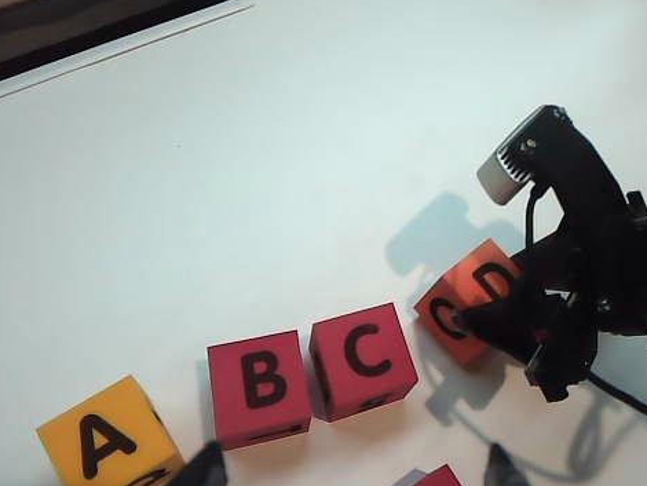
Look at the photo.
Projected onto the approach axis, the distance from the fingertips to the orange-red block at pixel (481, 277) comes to 10 inches.
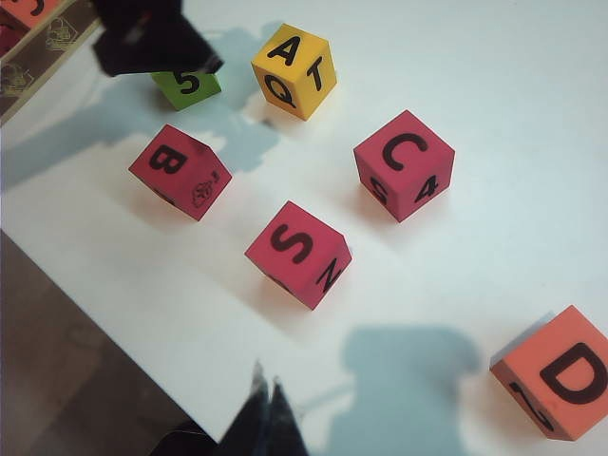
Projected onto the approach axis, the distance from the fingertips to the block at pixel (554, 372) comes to 4 inches.
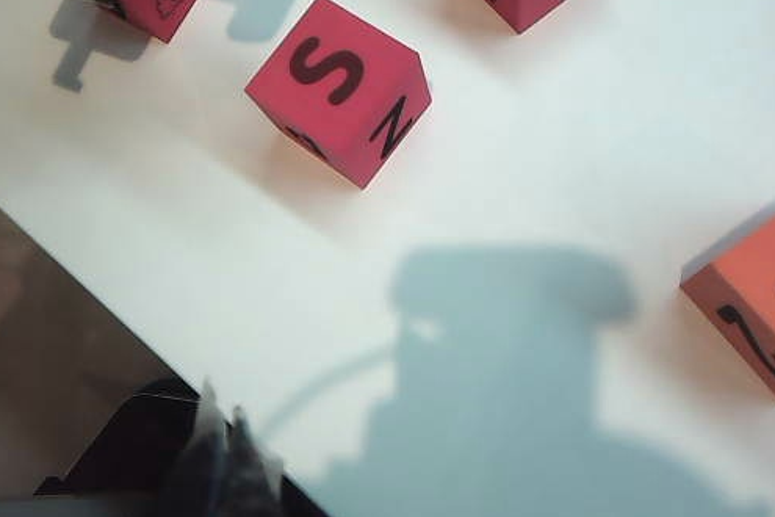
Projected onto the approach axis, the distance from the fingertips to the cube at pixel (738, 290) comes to 4 inches.
